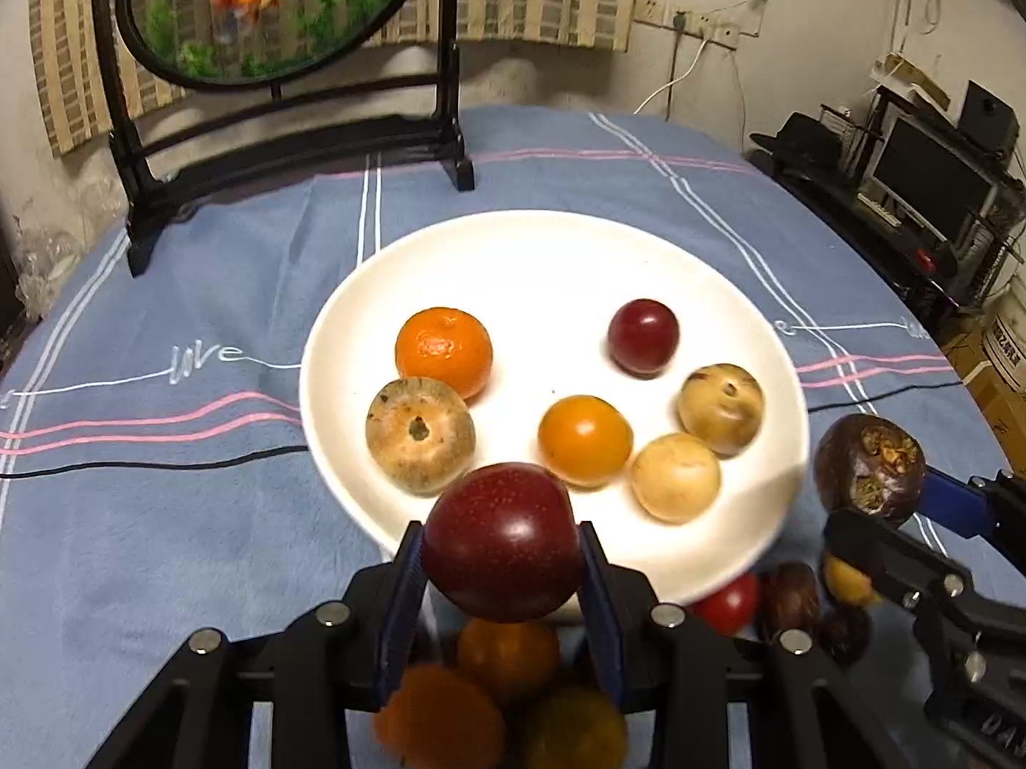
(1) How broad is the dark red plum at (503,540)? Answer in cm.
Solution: 3.7 cm
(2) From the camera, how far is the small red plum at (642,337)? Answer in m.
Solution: 0.208 m
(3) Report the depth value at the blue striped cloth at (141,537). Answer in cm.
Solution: 16.0 cm
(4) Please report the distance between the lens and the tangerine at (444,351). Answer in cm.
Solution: 18.7 cm
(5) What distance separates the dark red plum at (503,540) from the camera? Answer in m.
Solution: 0.094 m
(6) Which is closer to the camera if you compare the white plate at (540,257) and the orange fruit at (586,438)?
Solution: the orange fruit
